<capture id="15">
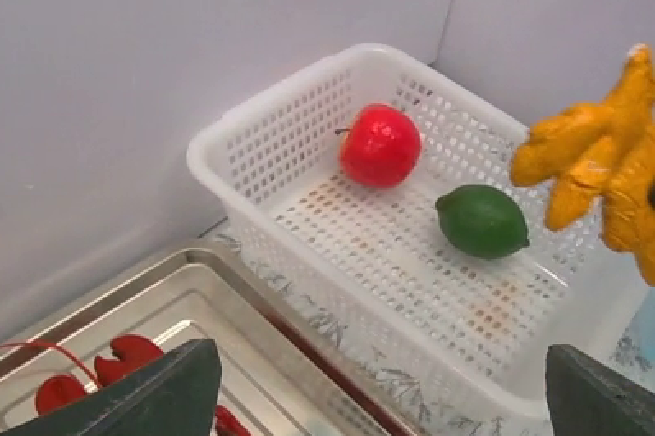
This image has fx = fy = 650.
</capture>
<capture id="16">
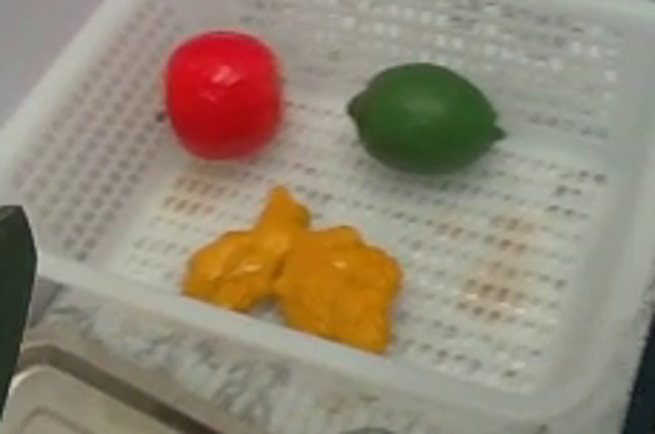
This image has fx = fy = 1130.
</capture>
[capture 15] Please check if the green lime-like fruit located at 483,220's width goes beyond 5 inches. nope
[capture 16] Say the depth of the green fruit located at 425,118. 25.4 inches
